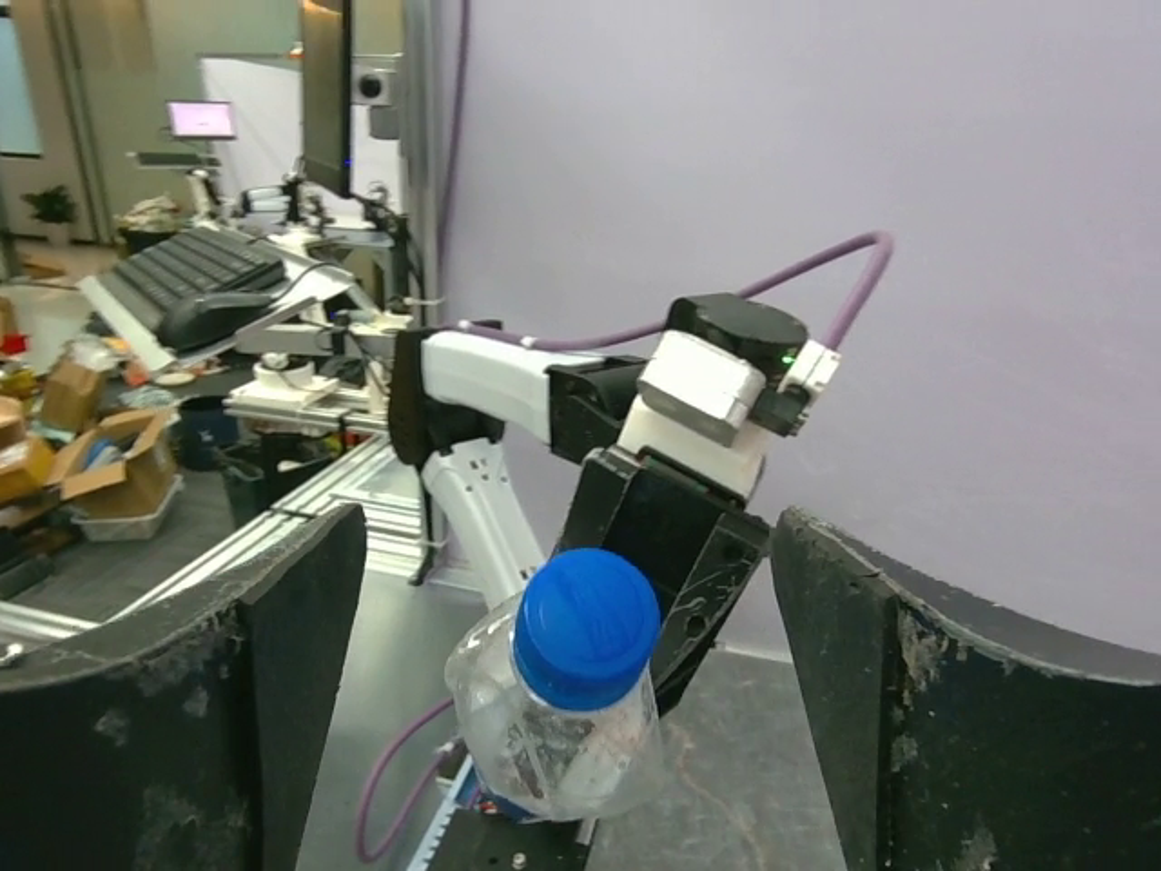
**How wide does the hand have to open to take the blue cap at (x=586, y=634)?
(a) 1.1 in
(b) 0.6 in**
(a)

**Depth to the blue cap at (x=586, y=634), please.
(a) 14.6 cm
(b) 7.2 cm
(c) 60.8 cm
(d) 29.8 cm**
(a)

